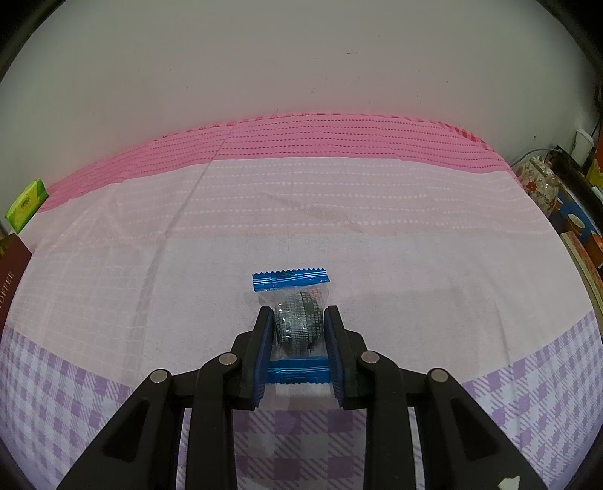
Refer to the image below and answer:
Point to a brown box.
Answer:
(11, 274)

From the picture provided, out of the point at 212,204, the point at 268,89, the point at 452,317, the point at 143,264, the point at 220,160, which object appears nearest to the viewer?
the point at 452,317

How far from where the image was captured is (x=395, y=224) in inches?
6.82

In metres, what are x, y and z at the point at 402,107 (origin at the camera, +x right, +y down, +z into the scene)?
(0.182, -0.267, 0.327)

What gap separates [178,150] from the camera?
288 mm

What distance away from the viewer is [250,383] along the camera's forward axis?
0.07 meters

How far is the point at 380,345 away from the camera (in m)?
0.11

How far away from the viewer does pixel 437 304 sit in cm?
12.8

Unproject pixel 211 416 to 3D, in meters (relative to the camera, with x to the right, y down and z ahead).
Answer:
(-0.025, 0.044, 0.050)

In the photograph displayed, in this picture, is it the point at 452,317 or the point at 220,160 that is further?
the point at 220,160

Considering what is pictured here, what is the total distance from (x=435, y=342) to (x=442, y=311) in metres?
0.02

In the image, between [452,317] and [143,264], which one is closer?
[452,317]

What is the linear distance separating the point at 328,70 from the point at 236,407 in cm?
41.9

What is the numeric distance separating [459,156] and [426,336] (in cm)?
29.9

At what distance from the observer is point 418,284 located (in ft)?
0.46

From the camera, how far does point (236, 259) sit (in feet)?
0.50

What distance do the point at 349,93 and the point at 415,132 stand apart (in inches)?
4.98

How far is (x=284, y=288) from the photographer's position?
123 mm

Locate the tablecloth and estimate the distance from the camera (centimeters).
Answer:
(415, 263), 14.9 centimeters
